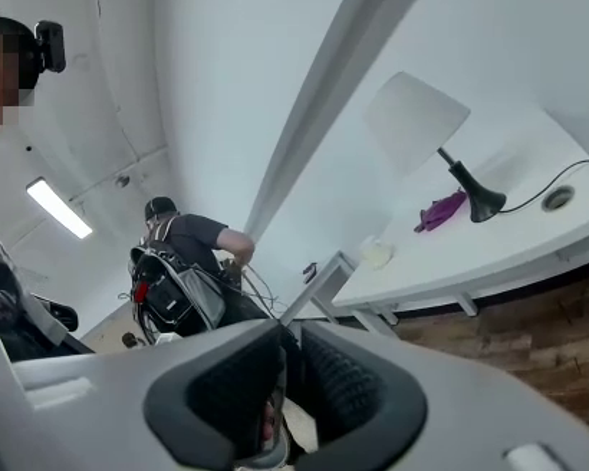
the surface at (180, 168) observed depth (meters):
2.530
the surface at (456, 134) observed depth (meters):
0.639
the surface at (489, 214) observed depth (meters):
0.380
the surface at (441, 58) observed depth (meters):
0.501
